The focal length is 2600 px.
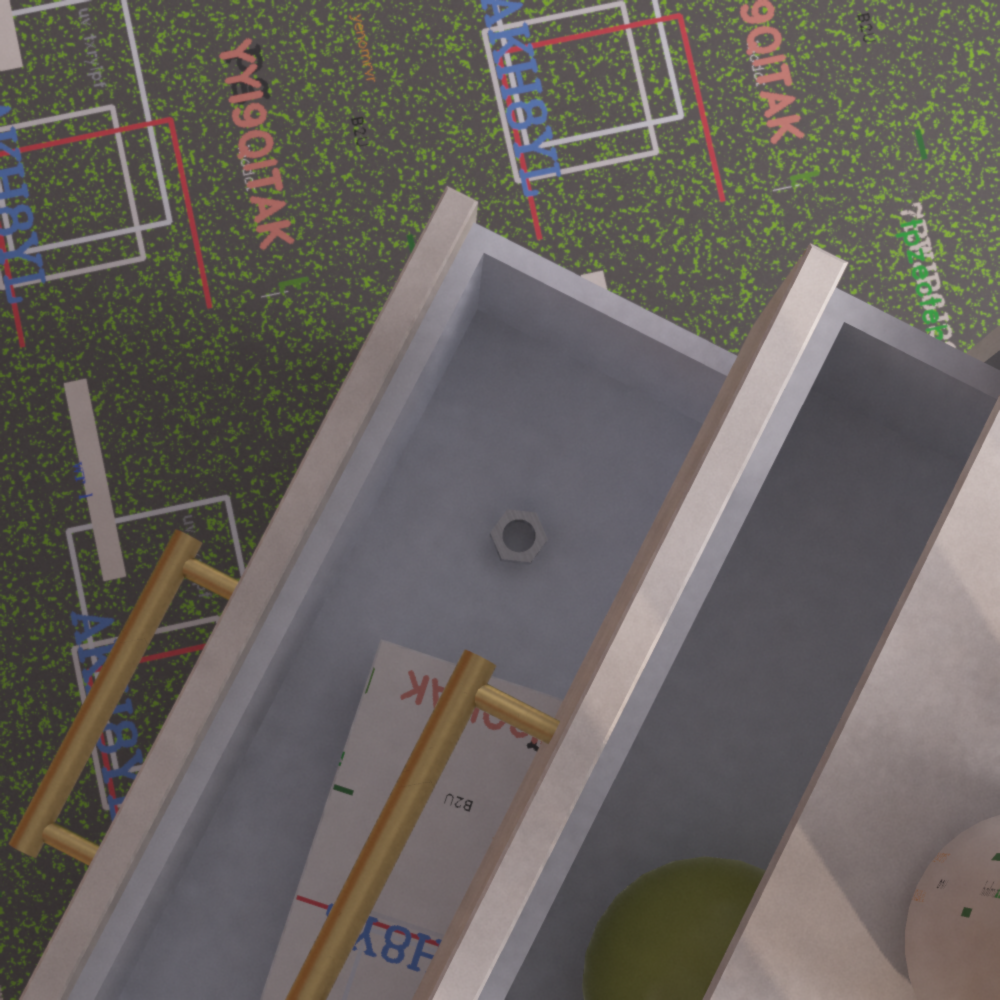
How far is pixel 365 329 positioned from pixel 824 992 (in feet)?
1.795

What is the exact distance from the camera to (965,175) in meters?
1.194

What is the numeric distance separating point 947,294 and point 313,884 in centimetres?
44.6

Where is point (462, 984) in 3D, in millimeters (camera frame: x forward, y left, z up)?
(707, 10, -132)

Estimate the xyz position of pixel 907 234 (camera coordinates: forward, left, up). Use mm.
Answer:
(1190, -187, 122)

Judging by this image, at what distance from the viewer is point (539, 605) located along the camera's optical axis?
3.275 ft

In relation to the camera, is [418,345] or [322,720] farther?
[322,720]

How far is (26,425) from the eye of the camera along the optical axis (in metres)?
1.167

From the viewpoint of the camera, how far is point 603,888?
83.9cm

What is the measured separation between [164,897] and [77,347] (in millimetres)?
316

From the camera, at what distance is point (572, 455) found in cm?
100.6

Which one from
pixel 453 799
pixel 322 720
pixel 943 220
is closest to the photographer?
pixel 453 799

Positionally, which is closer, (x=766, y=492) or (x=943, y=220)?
(x=766, y=492)

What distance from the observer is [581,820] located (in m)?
0.738

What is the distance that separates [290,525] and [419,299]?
0.088 m

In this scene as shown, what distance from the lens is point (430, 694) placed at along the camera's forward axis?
92.6 centimetres

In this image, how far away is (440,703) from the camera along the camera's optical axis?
778 millimetres

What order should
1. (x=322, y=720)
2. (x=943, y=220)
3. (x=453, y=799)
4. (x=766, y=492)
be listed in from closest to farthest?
1. (x=766, y=492)
2. (x=453, y=799)
3. (x=322, y=720)
4. (x=943, y=220)

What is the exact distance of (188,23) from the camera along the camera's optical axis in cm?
119.1

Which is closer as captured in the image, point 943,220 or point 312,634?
point 312,634

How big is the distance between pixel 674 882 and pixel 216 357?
46.4 centimetres

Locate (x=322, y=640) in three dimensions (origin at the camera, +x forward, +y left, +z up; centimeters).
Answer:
(99.4, 6.8, -5.4)

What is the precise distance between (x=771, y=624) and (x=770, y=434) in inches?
4.55
